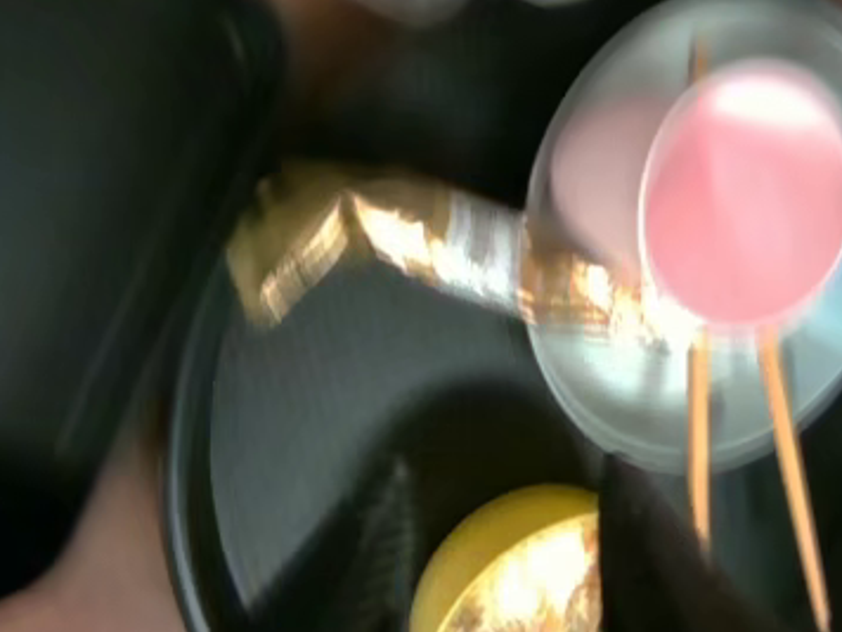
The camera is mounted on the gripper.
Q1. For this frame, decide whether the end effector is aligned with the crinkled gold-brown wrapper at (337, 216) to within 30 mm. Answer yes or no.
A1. no

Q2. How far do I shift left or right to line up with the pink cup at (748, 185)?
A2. right: 73 mm

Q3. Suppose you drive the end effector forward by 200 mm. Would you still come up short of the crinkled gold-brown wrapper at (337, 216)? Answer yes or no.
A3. no

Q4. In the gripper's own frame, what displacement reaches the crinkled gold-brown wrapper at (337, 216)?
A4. left: 49 mm / down: 24 mm / forward: 129 mm

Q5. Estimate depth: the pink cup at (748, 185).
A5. 234 mm

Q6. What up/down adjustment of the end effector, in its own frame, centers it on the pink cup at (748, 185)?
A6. down: 21 mm

